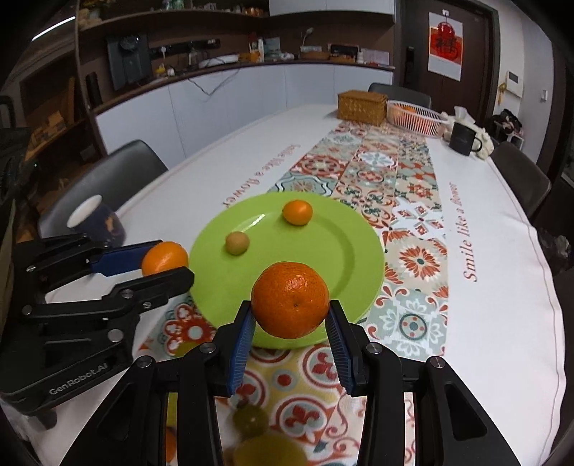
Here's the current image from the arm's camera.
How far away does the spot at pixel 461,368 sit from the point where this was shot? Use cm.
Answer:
14.5
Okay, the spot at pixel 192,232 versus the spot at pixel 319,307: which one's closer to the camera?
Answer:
spot at pixel 319,307
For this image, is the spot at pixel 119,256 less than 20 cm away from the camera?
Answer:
yes
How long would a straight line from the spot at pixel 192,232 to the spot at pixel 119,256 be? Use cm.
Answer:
18.2
